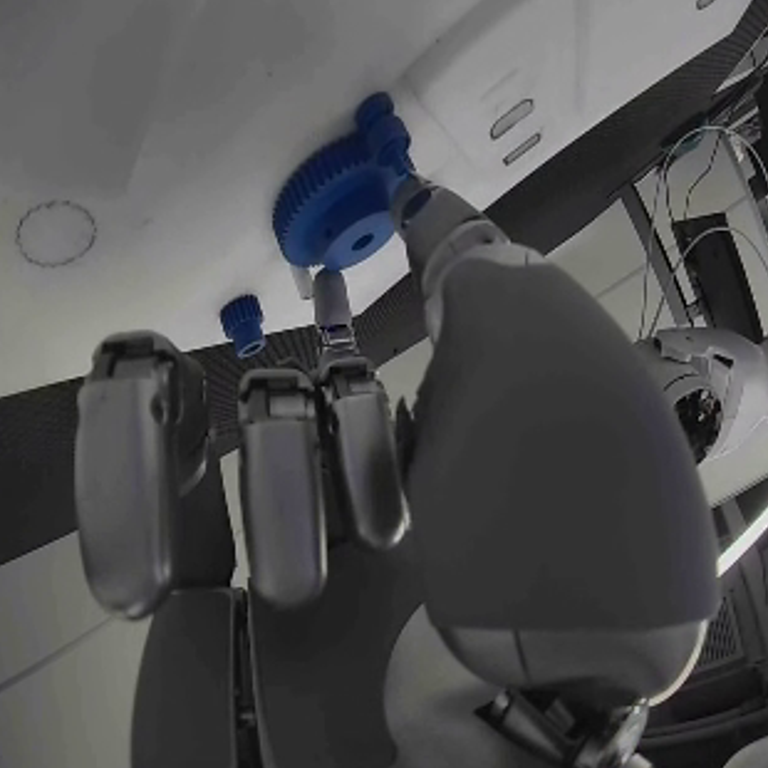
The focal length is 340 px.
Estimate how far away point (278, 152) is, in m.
0.099
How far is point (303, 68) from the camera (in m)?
0.077
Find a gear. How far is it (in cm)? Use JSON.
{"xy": [343, 206], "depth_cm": 12.5}
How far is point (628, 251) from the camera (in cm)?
129.7
